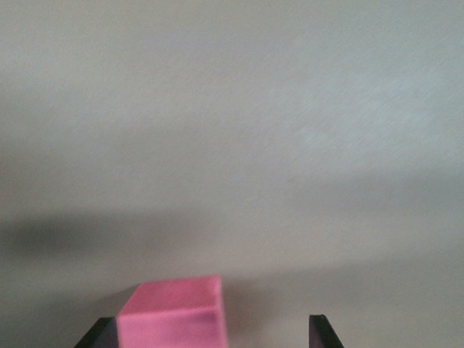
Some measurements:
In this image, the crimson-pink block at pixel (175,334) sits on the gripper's left.
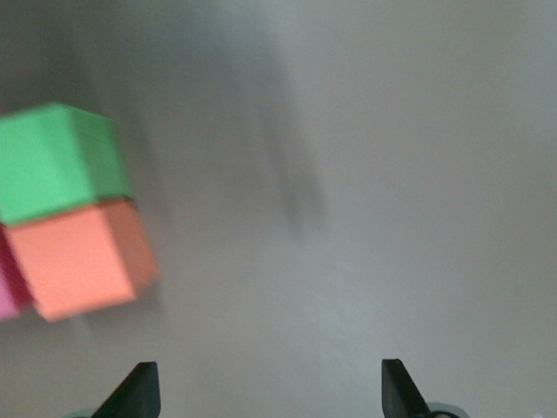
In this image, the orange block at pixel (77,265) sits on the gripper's left.
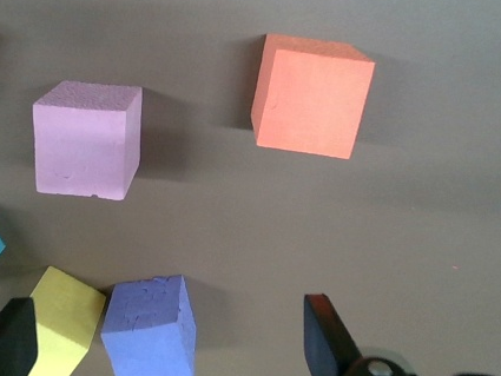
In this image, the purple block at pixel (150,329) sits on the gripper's left.
